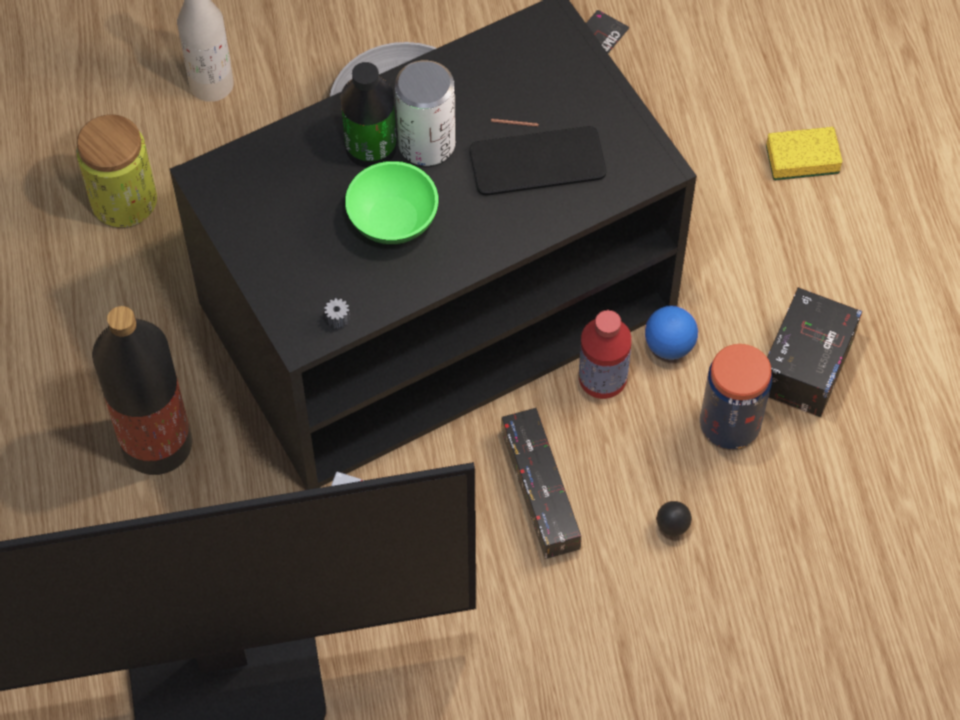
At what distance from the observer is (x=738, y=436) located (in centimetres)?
271.6

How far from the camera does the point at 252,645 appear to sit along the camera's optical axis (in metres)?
2.533

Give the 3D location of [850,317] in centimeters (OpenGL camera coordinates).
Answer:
(45.9, 5.3, -276.2)

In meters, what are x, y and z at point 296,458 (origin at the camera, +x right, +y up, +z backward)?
(-0.221, -0.119, -2.692)

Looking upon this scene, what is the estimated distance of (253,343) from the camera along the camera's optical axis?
2.595m

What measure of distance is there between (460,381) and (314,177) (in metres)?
0.356

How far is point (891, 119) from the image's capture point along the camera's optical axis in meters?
2.989

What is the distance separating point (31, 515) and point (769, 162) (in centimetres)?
106.0

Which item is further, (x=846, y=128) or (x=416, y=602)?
(x=846, y=128)

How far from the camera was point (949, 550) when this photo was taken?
8.813 ft

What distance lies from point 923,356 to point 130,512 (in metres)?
1.008

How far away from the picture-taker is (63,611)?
7.730 feet

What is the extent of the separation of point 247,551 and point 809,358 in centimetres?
79.7

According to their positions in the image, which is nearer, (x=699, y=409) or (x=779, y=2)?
(x=699, y=409)

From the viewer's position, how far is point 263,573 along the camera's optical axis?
7.761 ft

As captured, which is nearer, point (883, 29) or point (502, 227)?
point (502, 227)

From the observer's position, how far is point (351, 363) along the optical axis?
2.628 metres
